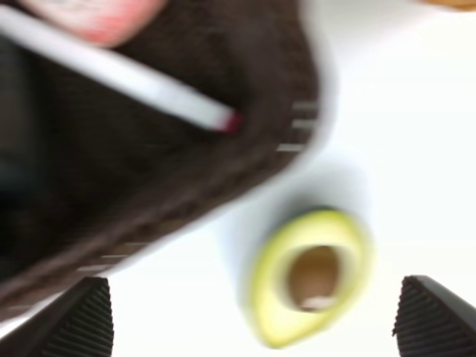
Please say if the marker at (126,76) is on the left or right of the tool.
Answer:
Hmm, left.
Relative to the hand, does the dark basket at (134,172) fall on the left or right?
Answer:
My answer: left.
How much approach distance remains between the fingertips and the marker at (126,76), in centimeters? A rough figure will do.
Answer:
Close to 14 cm.
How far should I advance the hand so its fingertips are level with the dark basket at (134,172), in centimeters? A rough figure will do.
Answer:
Approx. 14 cm.
